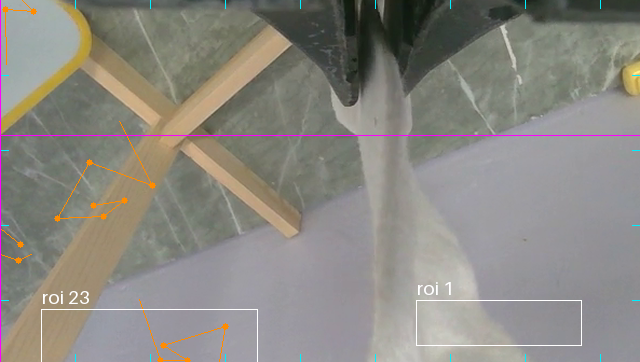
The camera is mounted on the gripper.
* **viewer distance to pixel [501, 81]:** 331 millimeters
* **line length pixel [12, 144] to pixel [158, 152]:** 161 millimeters
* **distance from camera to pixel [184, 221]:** 438 millimeters
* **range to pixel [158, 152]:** 321 millimeters
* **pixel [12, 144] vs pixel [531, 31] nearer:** pixel [531, 31]
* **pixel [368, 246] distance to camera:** 357 millimeters
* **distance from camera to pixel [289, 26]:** 83 millimeters
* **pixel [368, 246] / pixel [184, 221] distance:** 181 millimeters
